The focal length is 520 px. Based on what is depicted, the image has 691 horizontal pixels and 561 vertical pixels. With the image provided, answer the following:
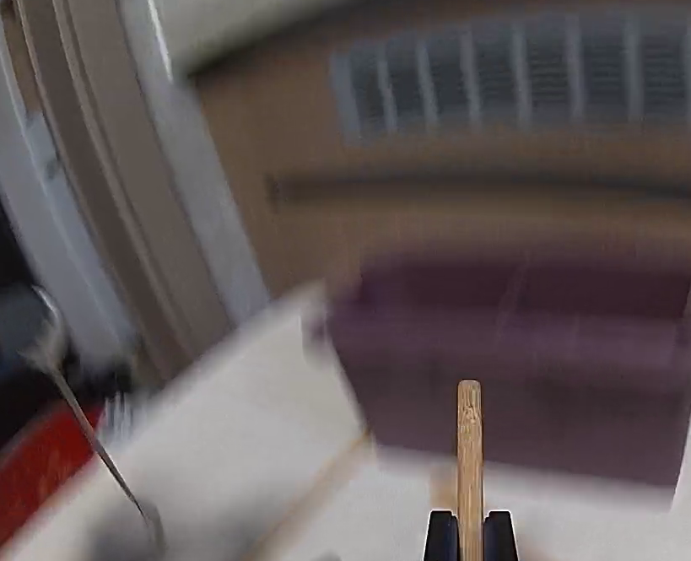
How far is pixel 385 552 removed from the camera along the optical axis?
0.24m

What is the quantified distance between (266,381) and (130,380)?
144.8 centimetres

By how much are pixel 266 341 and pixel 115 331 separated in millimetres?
1539

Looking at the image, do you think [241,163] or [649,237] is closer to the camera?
[649,237]

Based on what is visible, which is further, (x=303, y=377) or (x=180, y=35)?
(x=180, y=35)

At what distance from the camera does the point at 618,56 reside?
0.855ft

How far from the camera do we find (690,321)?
17.3 centimetres

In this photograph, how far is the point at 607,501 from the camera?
220mm

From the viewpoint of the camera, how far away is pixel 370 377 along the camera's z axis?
262 millimetres

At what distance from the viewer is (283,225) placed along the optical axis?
1.823 feet

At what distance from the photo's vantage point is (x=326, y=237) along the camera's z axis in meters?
0.52

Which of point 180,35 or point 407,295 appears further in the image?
point 180,35

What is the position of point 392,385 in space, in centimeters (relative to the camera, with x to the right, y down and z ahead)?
(2.3, 5.3, 25.7)

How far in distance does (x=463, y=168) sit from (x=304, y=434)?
8.79 inches

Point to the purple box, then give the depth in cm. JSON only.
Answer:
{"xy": [522, 368], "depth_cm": 20.7}

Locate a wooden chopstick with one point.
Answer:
(469,461)

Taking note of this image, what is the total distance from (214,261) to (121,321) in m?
1.39

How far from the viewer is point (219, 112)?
53.2cm

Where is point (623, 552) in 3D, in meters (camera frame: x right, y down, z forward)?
(0.125, 0.124, 0.190)
